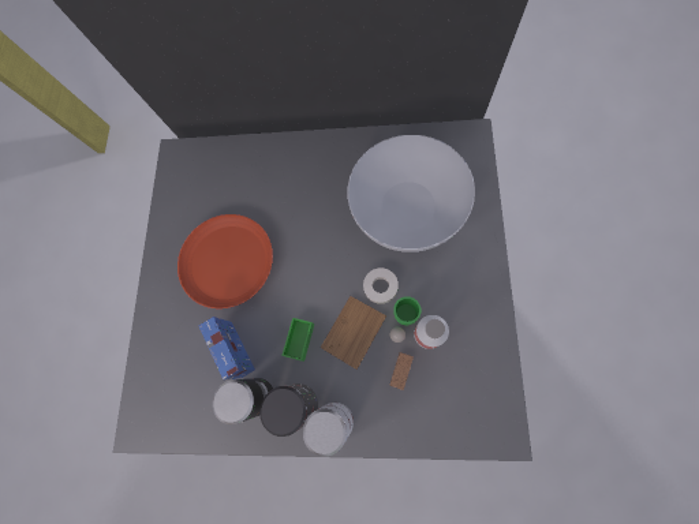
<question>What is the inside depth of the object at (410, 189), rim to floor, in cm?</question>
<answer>7.3</answer>
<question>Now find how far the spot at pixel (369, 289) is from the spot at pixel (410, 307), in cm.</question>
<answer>8.4</answer>
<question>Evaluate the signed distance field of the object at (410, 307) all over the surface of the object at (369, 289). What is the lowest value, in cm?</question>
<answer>1.5</answer>
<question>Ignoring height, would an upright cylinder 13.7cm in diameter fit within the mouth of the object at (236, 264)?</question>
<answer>Yep.</answer>
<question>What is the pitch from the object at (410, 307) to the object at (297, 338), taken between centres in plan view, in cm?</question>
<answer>20.8</answer>
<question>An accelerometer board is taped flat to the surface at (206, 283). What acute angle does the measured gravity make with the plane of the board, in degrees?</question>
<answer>90</answer>
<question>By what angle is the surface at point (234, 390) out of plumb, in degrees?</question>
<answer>89</answer>
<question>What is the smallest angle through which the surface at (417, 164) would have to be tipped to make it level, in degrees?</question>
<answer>36</answer>
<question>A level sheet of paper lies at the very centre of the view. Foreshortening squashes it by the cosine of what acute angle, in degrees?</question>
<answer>17</answer>
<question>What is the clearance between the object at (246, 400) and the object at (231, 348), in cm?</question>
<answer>1.2</answer>
